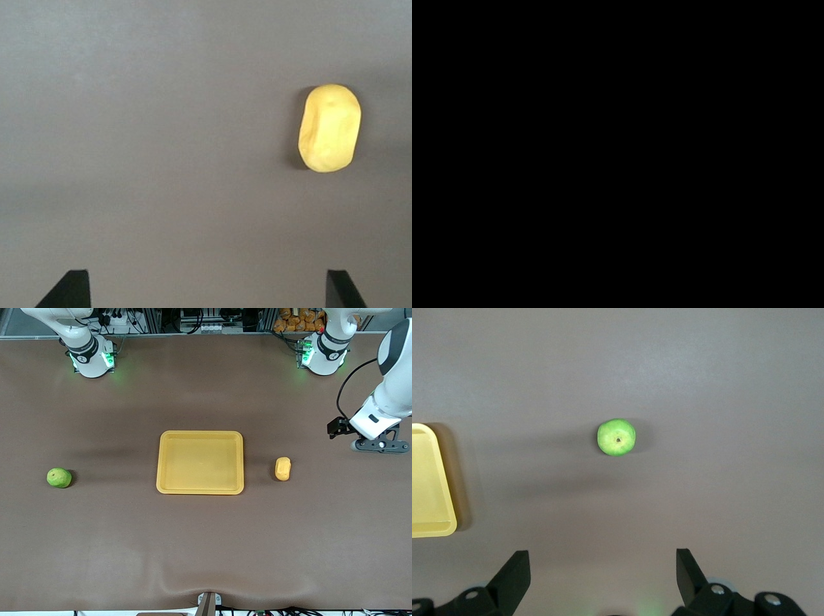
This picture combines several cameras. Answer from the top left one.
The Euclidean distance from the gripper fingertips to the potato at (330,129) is 11.3 in.
